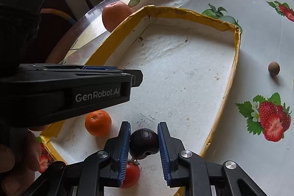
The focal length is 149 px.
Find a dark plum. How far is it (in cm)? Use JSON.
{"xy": [144, 140], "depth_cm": 11.2}
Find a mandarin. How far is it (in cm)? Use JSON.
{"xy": [98, 123], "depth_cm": 17.3}
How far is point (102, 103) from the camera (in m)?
0.083
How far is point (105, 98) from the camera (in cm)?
8.4
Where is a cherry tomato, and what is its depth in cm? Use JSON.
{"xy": [130, 175], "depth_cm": 13.4}
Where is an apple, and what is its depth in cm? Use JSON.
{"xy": [116, 14], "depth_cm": 27.8}
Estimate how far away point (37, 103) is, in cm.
4.9
